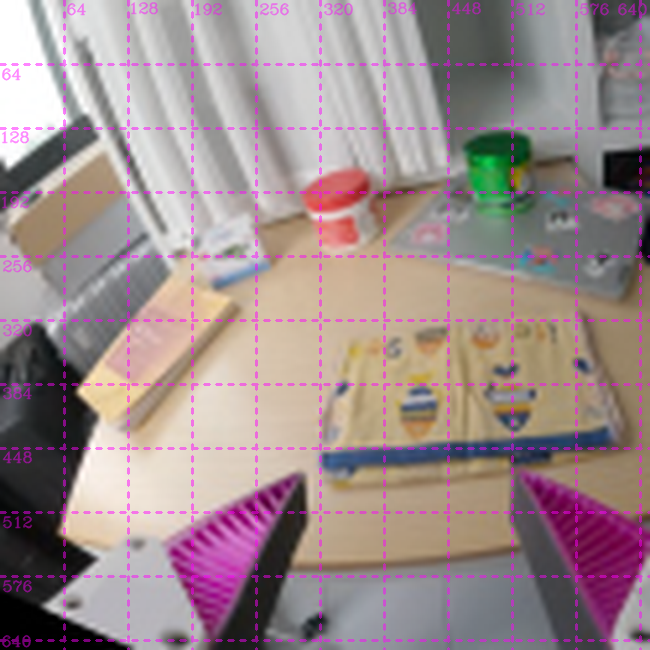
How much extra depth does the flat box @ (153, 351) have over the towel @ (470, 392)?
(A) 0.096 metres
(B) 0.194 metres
B

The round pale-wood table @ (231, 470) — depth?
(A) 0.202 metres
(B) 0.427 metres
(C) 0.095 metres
B

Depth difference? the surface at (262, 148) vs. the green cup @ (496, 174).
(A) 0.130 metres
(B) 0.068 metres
A

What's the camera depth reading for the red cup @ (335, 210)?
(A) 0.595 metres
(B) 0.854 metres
A

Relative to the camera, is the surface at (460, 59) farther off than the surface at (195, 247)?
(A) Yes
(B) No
A

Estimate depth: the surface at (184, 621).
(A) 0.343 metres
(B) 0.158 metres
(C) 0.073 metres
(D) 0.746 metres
C

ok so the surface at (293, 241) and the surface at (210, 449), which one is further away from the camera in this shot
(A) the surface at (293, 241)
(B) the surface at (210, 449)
A

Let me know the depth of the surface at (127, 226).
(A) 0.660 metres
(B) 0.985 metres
B

